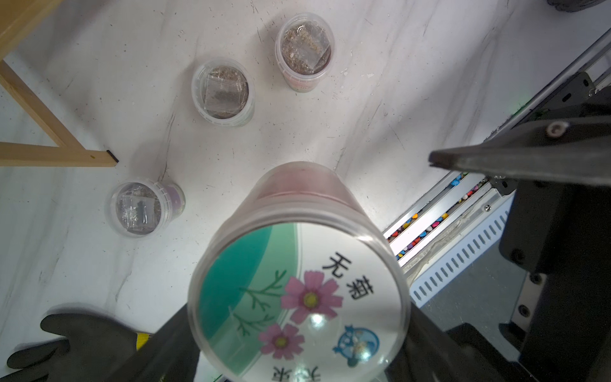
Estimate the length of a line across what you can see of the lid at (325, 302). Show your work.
True size ≈ 7.8 cm
Opposite edges: (189, 302), (406, 302)
Size in the image = 406 − 189 = 217 px
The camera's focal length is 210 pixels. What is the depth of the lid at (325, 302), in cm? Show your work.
Distance from the camera = focal length × true size / size in the image = 210 × 7.8 / 217 = 7.5 cm
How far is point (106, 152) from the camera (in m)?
0.296
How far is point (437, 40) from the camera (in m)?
0.314
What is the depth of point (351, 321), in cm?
7.9
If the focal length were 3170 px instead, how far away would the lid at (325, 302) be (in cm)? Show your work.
Distance from the camera = focal length × true size / size in the image = 3170 × 7.8 / 217 = 113.9 cm
